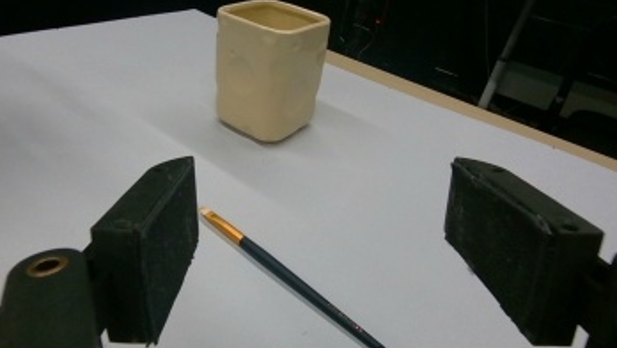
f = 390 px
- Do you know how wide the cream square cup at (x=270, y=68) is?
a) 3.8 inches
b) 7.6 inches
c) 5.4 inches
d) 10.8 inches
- a
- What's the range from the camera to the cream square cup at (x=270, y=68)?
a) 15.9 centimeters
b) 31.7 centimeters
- b
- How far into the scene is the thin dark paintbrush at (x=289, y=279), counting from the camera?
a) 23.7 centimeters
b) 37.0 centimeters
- a
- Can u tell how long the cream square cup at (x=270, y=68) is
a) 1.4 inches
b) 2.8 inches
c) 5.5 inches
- c
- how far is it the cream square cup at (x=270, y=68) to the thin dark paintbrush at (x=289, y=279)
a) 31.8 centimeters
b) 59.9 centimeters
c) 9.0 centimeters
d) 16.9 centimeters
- d
